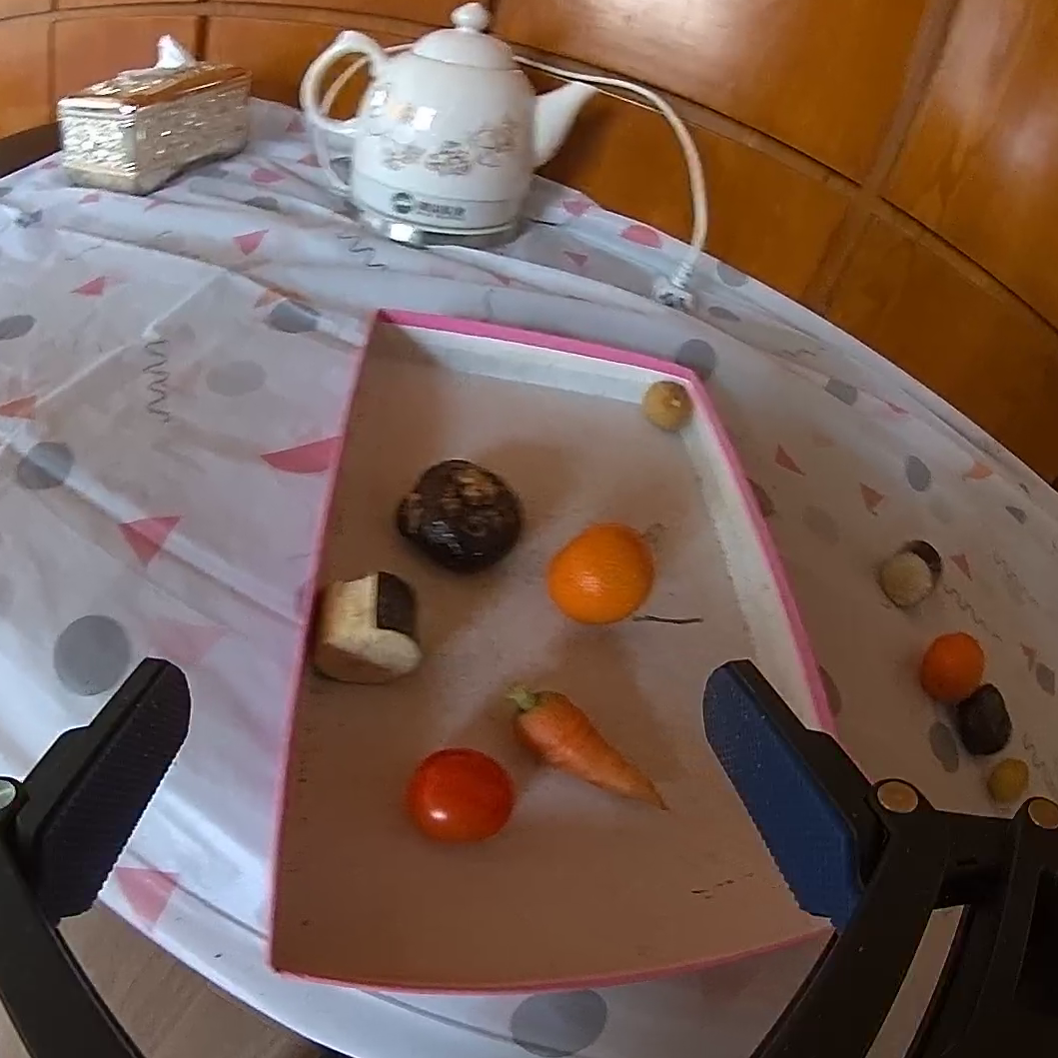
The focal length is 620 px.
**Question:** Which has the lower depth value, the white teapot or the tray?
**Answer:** the tray

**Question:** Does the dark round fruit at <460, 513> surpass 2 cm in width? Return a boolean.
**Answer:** true

